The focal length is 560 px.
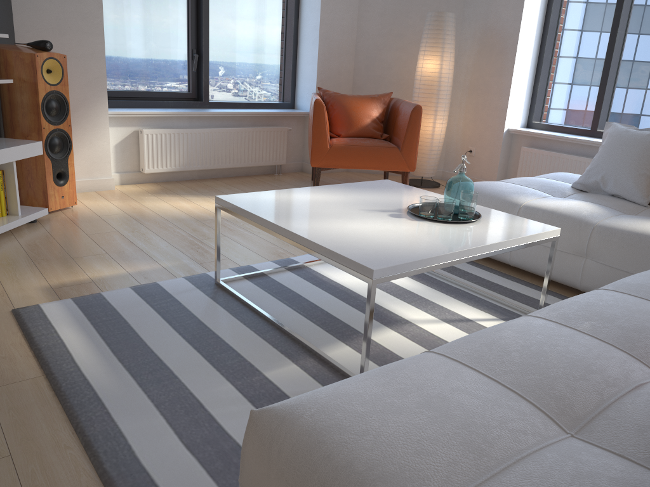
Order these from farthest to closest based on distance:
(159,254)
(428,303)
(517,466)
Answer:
(159,254) → (428,303) → (517,466)

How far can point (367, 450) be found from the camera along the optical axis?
3.17 feet

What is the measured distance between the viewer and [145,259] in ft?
9.86

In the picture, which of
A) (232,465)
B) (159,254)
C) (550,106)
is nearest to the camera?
(232,465)

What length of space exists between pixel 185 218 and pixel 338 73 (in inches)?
97.6

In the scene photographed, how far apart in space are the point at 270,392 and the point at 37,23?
10.9 feet

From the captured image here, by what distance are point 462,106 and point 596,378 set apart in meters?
4.56

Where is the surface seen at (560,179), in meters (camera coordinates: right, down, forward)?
(1.55, -0.43, 3.72)

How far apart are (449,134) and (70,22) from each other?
3.49 meters

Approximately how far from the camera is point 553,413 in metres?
1.14

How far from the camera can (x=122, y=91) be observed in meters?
4.70

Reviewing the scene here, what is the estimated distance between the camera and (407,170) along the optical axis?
460 cm

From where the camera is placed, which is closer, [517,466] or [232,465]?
[517,466]

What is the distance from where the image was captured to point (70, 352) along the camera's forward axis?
6.62 feet

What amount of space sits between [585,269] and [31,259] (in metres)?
2.80

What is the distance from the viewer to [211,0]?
4989 mm

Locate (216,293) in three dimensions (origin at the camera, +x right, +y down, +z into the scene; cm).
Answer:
(-50, 23, 260)

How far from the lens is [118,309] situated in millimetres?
2382

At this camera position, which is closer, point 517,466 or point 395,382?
point 517,466

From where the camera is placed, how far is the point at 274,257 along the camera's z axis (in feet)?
10.4

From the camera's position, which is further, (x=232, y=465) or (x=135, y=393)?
(x=135, y=393)

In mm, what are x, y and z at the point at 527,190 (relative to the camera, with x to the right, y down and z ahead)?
(1171, -306, 3251)

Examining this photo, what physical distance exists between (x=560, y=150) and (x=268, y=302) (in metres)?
3.44
